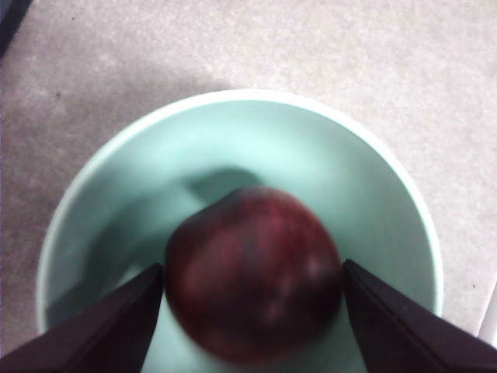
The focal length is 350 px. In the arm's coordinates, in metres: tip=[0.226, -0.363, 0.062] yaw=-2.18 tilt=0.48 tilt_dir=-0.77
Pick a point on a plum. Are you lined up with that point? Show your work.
Plum: at (253, 272)
Spot straight below the gripper: (257, 271)
Gap right in the image ≈ -0.004 m
Gap up in the image ≈ 0.004 m
Image right, in the arm's axes = (cos(yaw), sin(yaw)) = (cos(-2.18), sin(-2.18)) = (-0.572, -0.820)
Image up, in the arm's axes = (-sin(yaw), cos(yaw)) = (0.820, -0.572)
Move = gap right · image right + gap up · image up = -0.004 · (-0.572, -0.820) + 0.004 · (0.820, -0.572) = (0.006, 0.001) m
New position = tip + move = (0.226, -0.363) + (0.006, 0.001) = (0.232, -0.362) m
Length of the move = √(0.006² + 0.001²) = 0.006 m
Lined up (within 0.02 m)? 0.006 < 0.02, so yes
